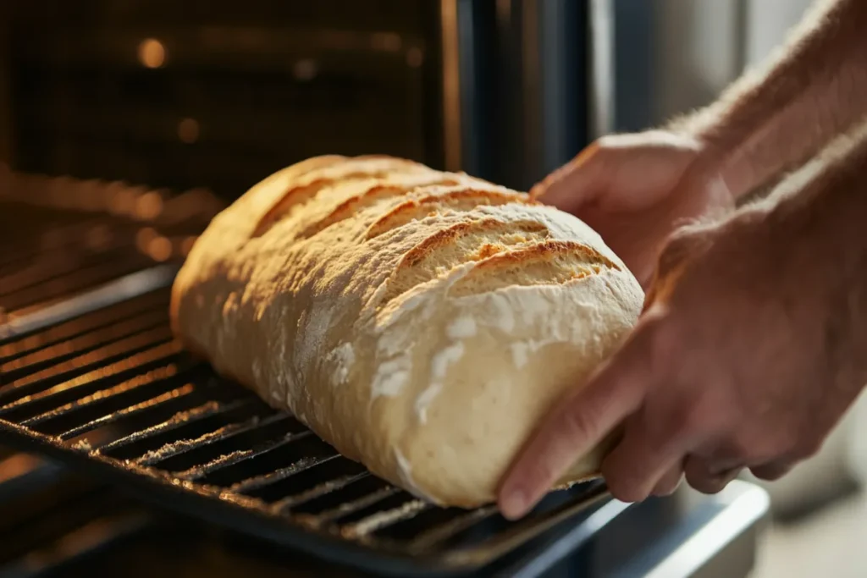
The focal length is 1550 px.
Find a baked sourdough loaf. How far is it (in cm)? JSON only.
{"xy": [404, 316], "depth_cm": 76.2}
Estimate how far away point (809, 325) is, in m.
0.692
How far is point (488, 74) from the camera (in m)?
0.978
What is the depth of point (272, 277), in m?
0.866
